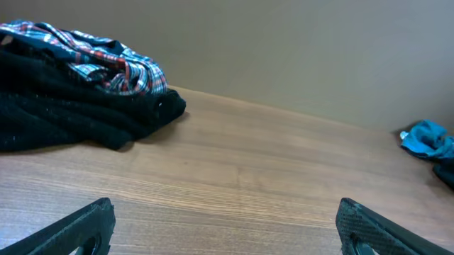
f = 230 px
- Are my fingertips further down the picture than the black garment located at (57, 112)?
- Yes.
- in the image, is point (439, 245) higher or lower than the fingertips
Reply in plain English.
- Point (439, 245) is lower in the image.
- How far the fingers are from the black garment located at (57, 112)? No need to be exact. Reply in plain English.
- The black garment located at (57, 112) sits 33 cm from the gripper's fingertips.
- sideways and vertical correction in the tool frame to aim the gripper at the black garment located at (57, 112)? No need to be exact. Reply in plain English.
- The in-plane displacement from the gripper axis to the black garment located at (57, 112) amounts to 24 cm to the left and 5 cm down.
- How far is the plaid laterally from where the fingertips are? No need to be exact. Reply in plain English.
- The side offset from the fingertips to the plaid works out to 19 cm to the left.
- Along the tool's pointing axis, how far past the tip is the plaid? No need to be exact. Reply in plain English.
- Only counting the approach direction, the plaid is forward of the fingertip plane by 29 cm.
